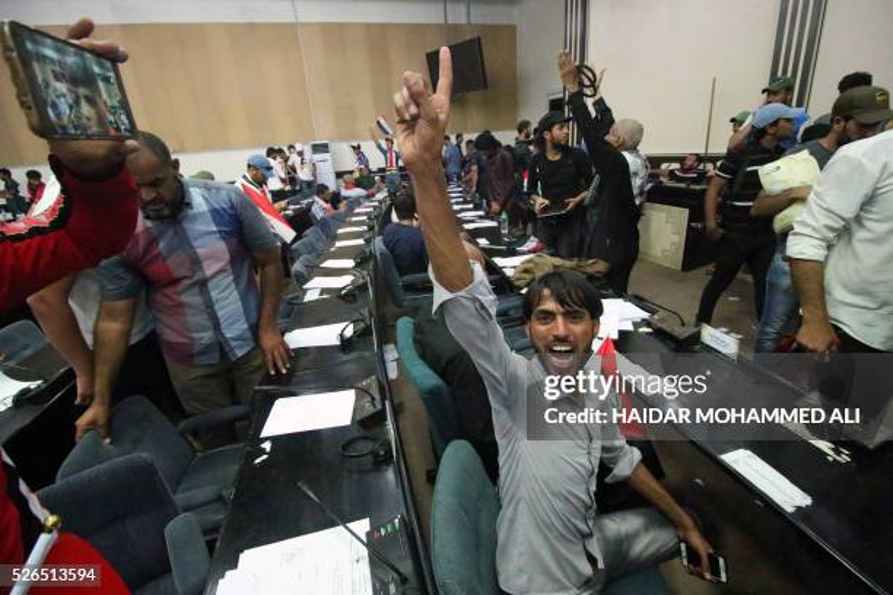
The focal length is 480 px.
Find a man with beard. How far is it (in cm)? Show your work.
Location: (193, 292)
Opposite edges: (161, 140), (205, 446)
Apparent span = sqrt((205 - 161)**2 + (446 - 140)**2) = 309 px
True span ~ 106.4 cm
Distance = focal length * true span / apparent span = 480 * 106.4 / 309 = 165.3 cm
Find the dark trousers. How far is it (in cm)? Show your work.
Location: (731, 267)
Opposite edges: (701, 321), (763, 234)
Apparent span = sqrt((763 - 701)**2 + (321 - 234)**2) = 107 px
True span ~ 56.2 cm
Distance = focal length * true span / apparent span = 480 * 56.2 / 107 = 252.1 cm
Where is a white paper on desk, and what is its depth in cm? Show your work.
Location: (310, 413)
Opposite edges: (264, 423), (355, 398)
Apparent span = sqrt((355 - 264)**2 + (423 - 398)**2) = 94 px
True span ~ 26.8 cm
Distance = focal length * true span / apparent span = 480 * 26.8 / 94 = 136.9 cm
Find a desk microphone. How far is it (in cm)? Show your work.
Location: (355, 535)
Opposite edges: (298, 483), (407, 582)
Apparent span = sqrt((407 - 298)**2 + (582 - 483)**2) = 147 px
True span ~ 27.5 cm
Distance = focal length * true span / apparent span = 480 * 27.5 / 147 = 89.8 cm
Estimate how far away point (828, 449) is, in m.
1.133
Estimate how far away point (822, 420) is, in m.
1.219
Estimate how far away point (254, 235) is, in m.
1.748
